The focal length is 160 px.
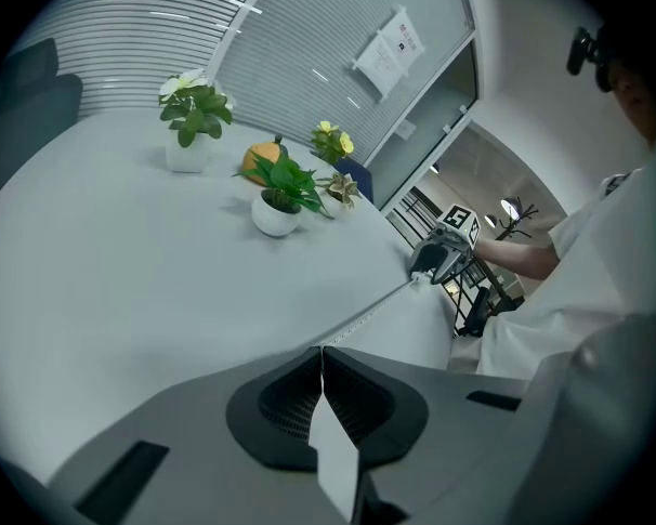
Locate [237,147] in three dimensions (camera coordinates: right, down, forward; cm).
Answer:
(-23.2, -30.2, 34.2)

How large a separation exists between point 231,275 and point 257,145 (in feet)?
0.826

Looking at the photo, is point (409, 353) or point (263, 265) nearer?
point (263, 265)

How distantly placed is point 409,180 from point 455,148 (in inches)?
103.69

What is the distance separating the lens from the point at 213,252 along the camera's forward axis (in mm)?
144

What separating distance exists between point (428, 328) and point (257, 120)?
3.138 ft

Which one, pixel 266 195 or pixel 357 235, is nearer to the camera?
pixel 266 195

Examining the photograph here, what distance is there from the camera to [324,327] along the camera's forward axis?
0.162 m

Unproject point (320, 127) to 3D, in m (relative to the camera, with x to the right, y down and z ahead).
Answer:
(-0.014, -0.330, 0.333)

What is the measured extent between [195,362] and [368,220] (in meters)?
0.480

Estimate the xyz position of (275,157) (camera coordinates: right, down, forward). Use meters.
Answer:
(-0.090, -0.184, 0.250)

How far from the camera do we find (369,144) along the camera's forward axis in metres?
1.017

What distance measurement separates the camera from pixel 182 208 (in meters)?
0.150

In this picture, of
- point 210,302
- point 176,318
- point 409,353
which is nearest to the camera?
point 176,318

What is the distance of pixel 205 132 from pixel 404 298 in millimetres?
411

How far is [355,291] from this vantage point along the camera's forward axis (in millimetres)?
227

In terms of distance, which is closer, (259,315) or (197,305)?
(197,305)

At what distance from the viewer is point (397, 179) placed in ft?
5.870

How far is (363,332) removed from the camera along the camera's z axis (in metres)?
0.185

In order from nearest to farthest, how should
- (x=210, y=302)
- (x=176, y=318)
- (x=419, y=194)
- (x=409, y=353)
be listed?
(x=176, y=318)
(x=210, y=302)
(x=409, y=353)
(x=419, y=194)

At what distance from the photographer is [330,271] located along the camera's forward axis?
0.745 ft

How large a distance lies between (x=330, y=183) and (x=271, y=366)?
292 mm

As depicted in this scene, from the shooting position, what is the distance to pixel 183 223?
0.141 meters
